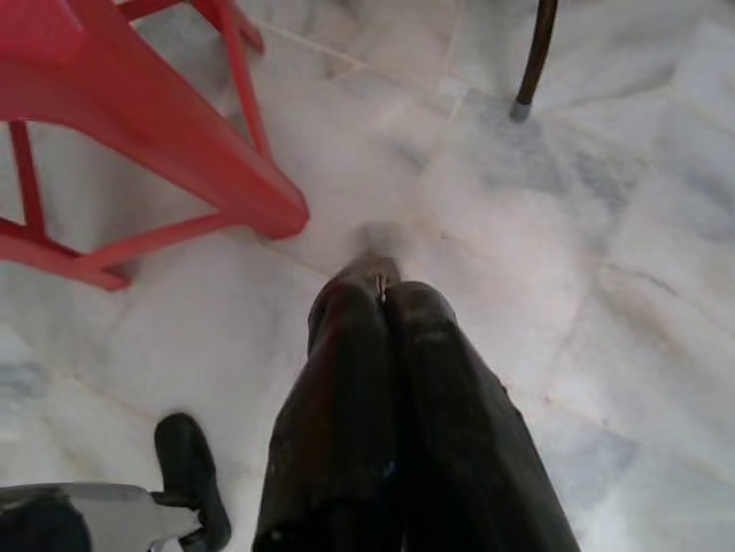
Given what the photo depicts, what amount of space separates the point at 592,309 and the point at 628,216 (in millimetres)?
136

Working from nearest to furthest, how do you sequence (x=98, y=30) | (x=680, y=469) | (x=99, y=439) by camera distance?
(x=98, y=30), (x=680, y=469), (x=99, y=439)

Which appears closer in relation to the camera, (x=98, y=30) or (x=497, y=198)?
(x=98, y=30)

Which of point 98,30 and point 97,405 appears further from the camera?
point 97,405

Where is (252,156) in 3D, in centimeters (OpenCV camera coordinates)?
(-12.4, -12.3, 50.3)

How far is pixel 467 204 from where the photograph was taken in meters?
0.643

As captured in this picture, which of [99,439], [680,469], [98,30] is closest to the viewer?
[98,30]

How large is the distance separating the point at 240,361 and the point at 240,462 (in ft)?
0.452

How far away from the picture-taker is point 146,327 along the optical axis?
669 millimetres

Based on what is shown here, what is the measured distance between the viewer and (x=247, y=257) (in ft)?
2.187

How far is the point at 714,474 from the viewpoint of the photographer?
569 mm

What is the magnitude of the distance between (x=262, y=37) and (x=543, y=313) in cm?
57.9

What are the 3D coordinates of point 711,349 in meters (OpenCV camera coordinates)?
(0.446, 0.101, 0.585)

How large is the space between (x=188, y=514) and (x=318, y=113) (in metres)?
0.558

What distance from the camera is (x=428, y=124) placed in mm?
660

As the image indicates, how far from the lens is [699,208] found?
60.4cm

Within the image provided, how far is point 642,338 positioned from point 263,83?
64.3 cm

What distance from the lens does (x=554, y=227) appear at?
625 millimetres

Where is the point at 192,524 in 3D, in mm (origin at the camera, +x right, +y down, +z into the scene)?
(-209, 309, 555)

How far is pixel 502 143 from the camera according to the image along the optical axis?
64.4 cm

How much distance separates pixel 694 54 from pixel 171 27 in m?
0.755

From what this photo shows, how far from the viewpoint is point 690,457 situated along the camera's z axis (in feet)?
1.884
